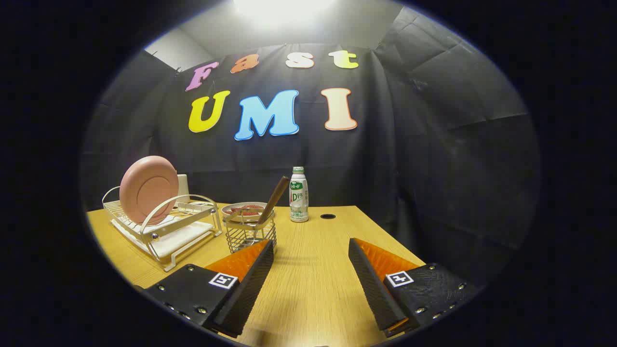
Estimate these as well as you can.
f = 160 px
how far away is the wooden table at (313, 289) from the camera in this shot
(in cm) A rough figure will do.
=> 18
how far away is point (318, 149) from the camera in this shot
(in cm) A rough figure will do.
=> 75
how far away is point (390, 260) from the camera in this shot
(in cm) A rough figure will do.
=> 10
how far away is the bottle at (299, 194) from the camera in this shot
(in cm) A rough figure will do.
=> 49
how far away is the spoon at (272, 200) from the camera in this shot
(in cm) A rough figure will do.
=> 26
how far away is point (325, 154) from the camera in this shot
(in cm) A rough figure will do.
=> 75
